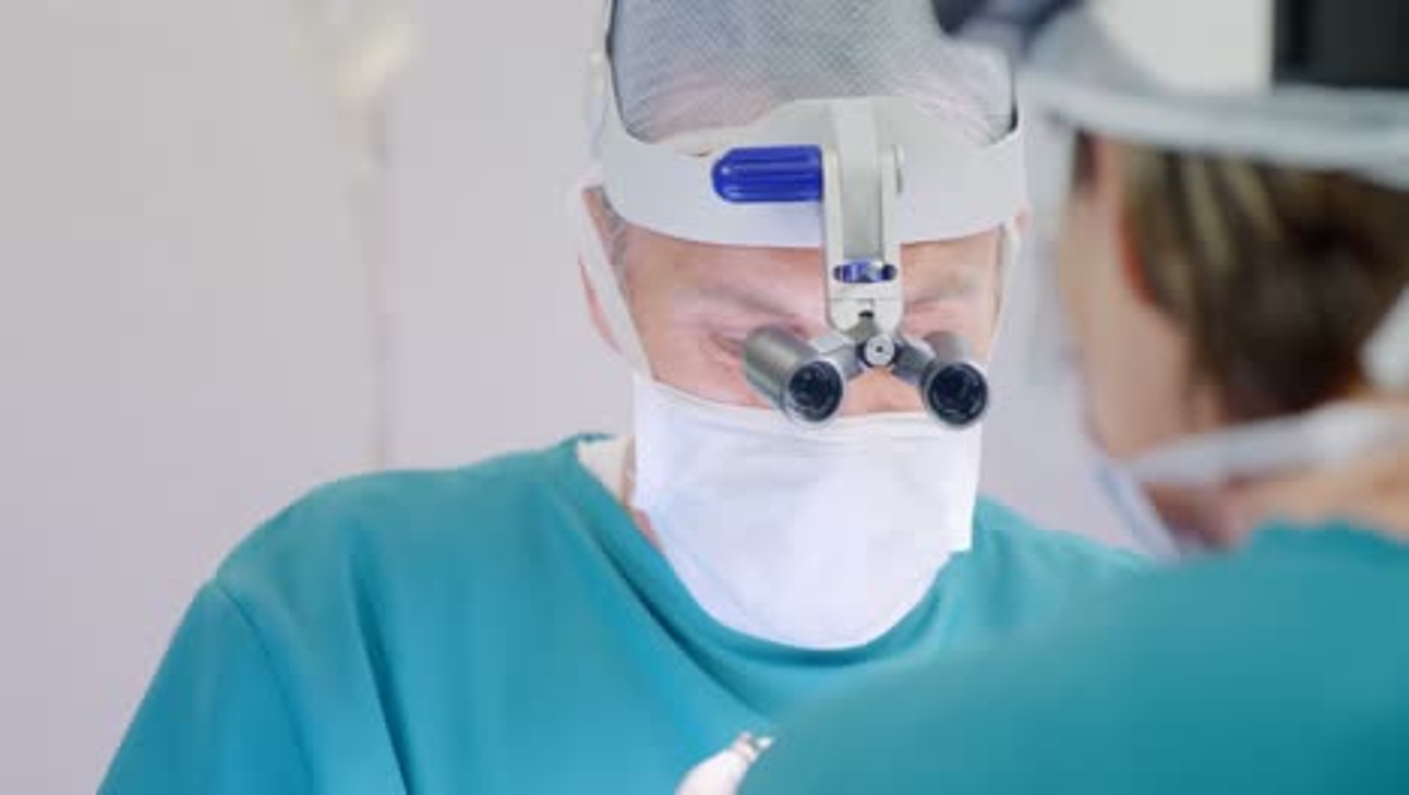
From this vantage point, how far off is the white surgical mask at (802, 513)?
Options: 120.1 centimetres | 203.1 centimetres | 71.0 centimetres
120.1 centimetres
